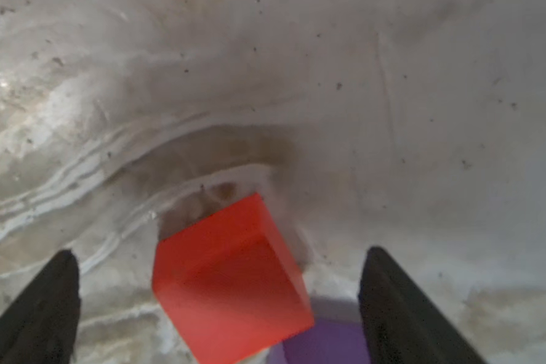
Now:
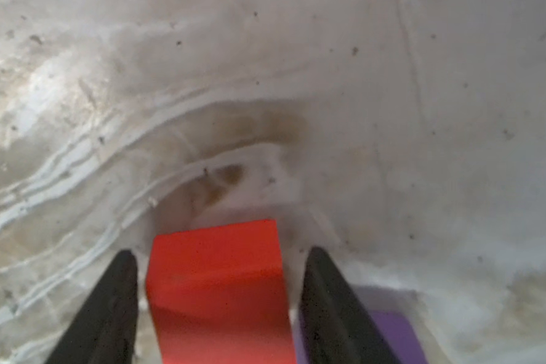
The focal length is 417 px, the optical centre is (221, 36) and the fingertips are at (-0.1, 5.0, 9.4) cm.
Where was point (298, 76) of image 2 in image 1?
[289, 105]
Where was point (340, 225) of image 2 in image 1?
[319, 241]
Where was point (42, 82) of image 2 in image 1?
[59, 100]
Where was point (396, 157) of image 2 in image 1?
[370, 180]
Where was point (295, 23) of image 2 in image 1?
[289, 59]
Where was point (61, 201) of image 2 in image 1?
[66, 210]
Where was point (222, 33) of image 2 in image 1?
[225, 64]
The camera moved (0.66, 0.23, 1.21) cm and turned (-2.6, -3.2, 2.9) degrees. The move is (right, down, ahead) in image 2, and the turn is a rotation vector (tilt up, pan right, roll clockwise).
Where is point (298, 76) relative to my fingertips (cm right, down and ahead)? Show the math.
Match in image 1: (289, 105)
Lens distortion: small
Corrected for the turn = (289, 105) rotated by (2.6, 3.2, -2.9) degrees = (316, 82)
Disparity in x = 316 - 298 = 18 px
Pixels from centre = 316 - 221 = 95 px
Depth = (focal length × move right - pixels from centre × move ahead) / disparity = (417 × 0.66 - 95 × 1.21) / 18 = (275.22 - 114.95) / 18 = 160.27 / 18 = 8.9 cm
Right of the camera = (x - centre x) × depth / focal length = (298 - 221) × 8.9 / 417 = 1.6 cm
Down from the camera = (y - centre y) × depth / focal length = (76 - 36) × 8.9 / 417 = 0.9 cm
From the fingertips = (right, down, depth) - fingertips = (1.6, 0.9, 8.9) - (-0.1, 5.0, 9.4) = (1.7, -4.1, -0.5) cm
Between the fingers? no
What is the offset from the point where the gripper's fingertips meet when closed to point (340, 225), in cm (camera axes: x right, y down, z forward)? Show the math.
Match in image 1: (319, 241)
Lens distortion: small
Corrected for the turn = (319, 241) rotated by (2.6, 3.2, -2.9) degrees = (351, 215)
Disparity in x = 351 - 340 = 11 px
Pixels from centre = 351 - 221 = 130 px
Depth = (focal length × move right - pixels from centre × move ahead) / disparity = (417 × 0.66 - 130 × 1.21) / 11 = (275.22 - 157.3) / 11 = 117.92 / 11 = 10.7 cm
Right of the camera ≈ 3.1 cm
Down from the camera ≈ 4.5 cm
From the fingertips = (right, down, depth) - fingertips = (3.1, 4.5, 10.7) - (-0.1, 5.0, 9.4) = (3.2, -0.5, 1.3) cm
Between the fingers? maybe
